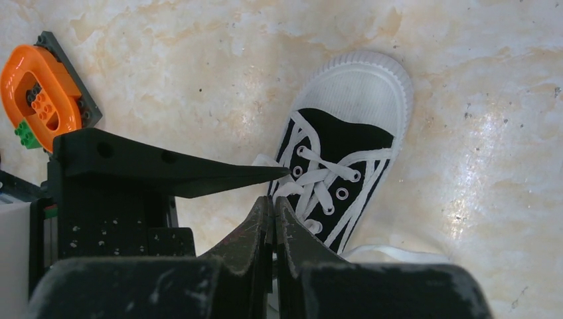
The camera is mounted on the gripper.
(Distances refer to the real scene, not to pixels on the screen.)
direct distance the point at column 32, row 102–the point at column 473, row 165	19.1 inches
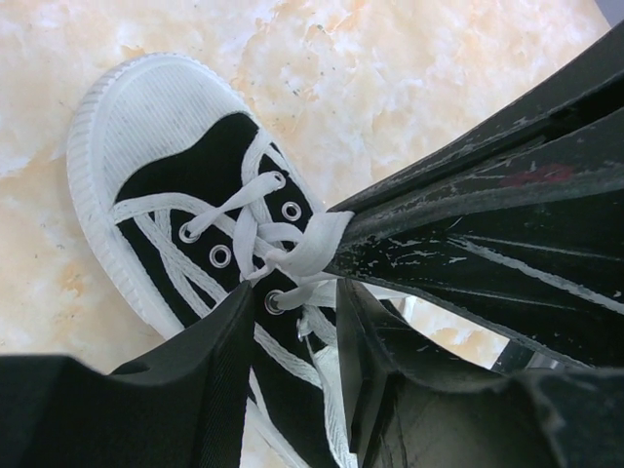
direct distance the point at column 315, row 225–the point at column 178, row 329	3.4 inches
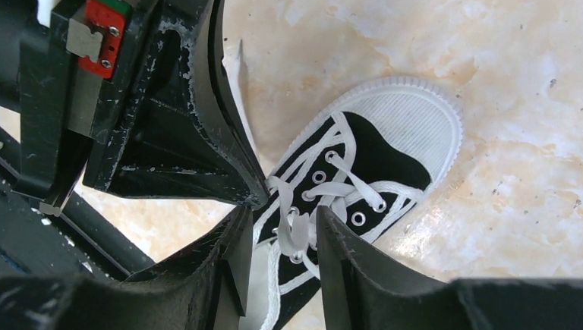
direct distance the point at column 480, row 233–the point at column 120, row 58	9.9 inches
